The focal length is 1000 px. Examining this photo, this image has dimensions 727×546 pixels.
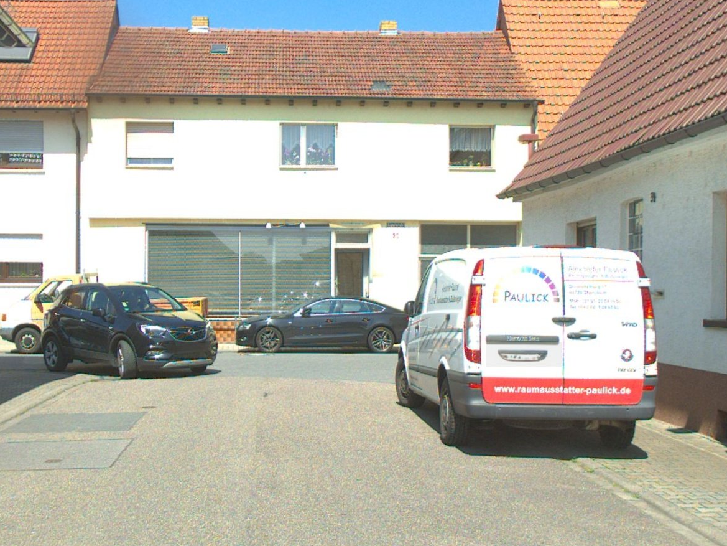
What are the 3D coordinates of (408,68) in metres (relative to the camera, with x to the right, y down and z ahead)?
(1.31, -5.75, 29.92)

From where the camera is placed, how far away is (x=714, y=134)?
1061cm

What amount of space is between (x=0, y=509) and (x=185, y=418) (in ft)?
15.4

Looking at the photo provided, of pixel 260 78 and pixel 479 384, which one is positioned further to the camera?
pixel 260 78

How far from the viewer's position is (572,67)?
31.1 m

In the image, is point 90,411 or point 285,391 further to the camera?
point 285,391

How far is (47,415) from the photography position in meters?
12.1

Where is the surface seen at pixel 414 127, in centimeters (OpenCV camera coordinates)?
(141, -385, 2821)

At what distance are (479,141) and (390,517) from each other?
22928mm

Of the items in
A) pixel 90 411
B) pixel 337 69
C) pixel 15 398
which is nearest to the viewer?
pixel 90 411

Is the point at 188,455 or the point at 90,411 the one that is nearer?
the point at 188,455

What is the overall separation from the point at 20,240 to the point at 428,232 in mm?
11389

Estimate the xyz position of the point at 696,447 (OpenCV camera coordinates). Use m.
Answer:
(3.28, 1.64, 10.12)

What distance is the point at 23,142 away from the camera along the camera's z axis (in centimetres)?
2736

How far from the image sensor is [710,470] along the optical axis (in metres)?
8.94

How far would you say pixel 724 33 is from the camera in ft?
40.3

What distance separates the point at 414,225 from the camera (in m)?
28.3

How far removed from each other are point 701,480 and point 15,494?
5516 mm

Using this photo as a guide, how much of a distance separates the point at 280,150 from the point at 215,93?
2.35 m

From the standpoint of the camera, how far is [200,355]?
17741 millimetres

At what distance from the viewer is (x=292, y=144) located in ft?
93.4

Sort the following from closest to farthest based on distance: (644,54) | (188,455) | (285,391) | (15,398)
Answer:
1. (188,455)
2. (15,398)
3. (285,391)
4. (644,54)

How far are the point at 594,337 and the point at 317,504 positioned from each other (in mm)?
3393
